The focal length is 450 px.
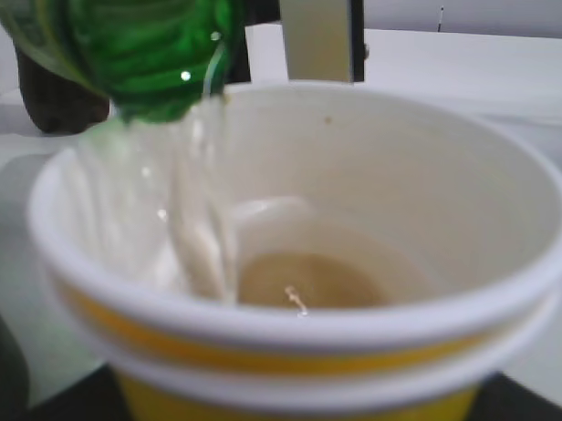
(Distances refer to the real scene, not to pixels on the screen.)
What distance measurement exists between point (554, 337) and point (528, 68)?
377 millimetres

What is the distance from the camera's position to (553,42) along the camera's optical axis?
544 mm

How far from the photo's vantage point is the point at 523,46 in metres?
0.530

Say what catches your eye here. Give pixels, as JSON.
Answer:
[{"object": "cup", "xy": [292, 392]}]

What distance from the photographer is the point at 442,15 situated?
624mm

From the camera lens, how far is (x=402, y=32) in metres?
0.601

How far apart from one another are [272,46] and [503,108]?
0.916 ft

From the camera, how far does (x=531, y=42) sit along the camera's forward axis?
546mm

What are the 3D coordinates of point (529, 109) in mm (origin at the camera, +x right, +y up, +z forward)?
(205, 83, 370)

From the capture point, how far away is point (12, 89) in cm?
44.6

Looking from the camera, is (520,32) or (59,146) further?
(520,32)

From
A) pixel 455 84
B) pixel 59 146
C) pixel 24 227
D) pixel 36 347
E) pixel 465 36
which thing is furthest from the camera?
pixel 465 36

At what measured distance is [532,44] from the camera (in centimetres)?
53.8

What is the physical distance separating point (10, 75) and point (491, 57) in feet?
1.653

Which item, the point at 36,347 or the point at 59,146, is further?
the point at 59,146

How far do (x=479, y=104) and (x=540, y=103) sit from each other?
0.049 meters

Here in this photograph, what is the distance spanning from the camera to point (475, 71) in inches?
18.03

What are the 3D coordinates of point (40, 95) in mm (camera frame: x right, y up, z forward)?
(-178, 86, 333)
